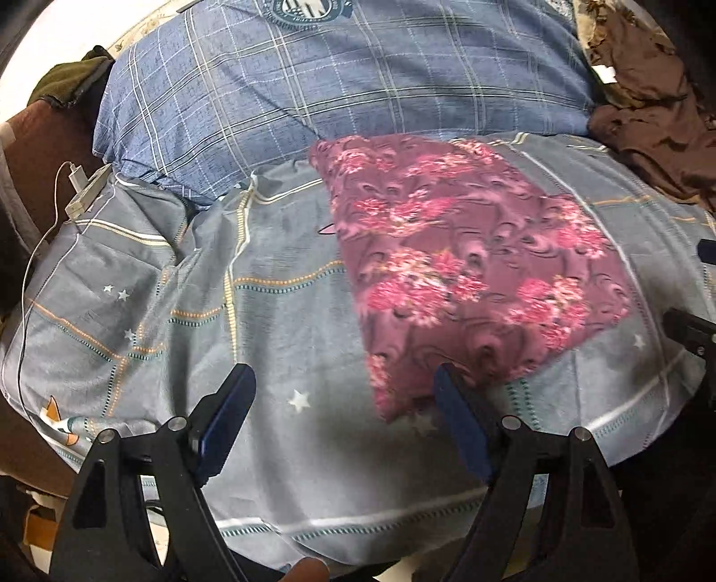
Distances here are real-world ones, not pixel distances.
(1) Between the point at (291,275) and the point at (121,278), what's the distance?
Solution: 11.4in
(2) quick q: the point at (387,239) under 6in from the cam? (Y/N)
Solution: N
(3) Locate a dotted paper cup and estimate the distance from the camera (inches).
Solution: No dotted paper cup visible
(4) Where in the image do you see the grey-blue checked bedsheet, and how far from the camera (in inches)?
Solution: (278,340), 8.8in
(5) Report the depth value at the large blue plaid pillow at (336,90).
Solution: 13.3in
